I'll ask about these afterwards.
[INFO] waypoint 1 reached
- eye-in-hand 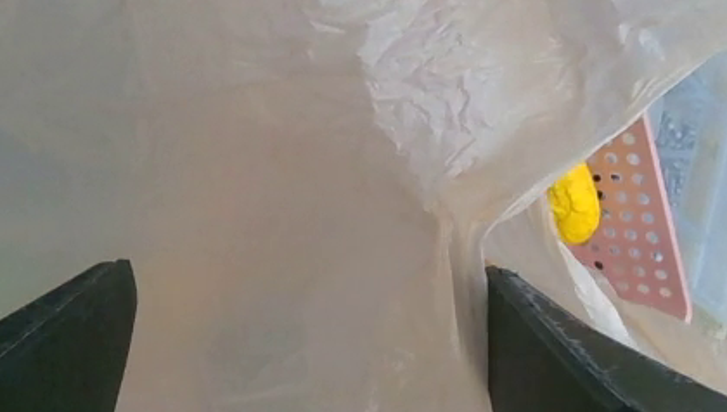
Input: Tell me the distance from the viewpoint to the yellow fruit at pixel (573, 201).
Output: 48.8 cm.
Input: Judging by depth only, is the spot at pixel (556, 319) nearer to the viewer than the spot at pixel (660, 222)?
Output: Yes.
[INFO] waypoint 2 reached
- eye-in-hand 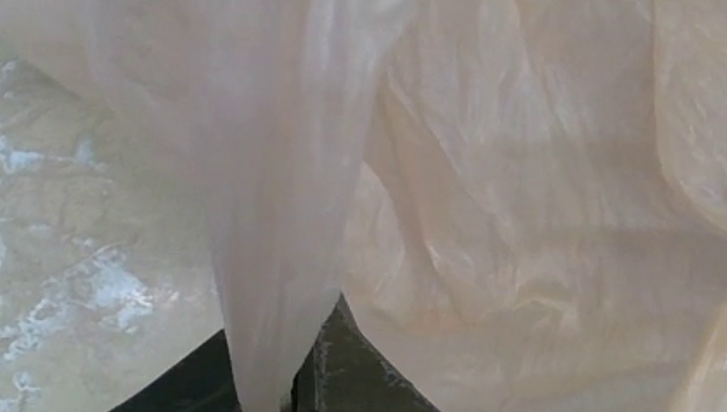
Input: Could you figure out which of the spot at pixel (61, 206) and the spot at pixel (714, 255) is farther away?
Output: The spot at pixel (61, 206).
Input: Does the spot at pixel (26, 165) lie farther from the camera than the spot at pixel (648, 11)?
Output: Yes.
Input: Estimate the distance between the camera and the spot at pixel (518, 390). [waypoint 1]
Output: 12.1 cm.
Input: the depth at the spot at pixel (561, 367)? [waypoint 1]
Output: 9.8 cm.
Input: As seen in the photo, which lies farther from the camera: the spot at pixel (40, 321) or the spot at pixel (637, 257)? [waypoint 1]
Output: The spot at pixel (637, 257).
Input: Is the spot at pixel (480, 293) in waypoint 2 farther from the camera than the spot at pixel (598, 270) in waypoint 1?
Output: No.
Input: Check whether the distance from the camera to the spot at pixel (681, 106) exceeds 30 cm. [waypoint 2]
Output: No.
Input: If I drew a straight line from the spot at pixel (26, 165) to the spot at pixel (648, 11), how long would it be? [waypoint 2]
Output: 21.3 cm.
